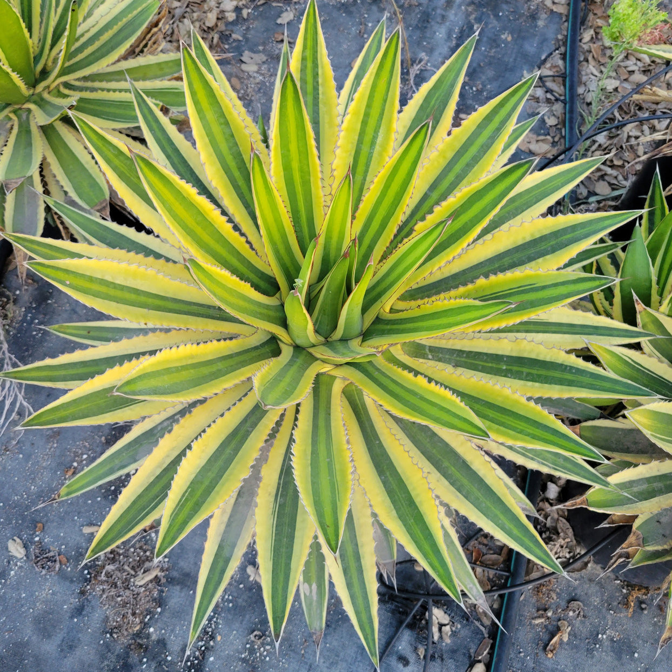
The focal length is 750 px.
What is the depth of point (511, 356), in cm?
94.4
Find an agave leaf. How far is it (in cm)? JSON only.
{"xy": [524, 368], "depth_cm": 93.7}
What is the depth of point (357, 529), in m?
0.947
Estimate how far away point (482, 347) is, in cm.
95.6
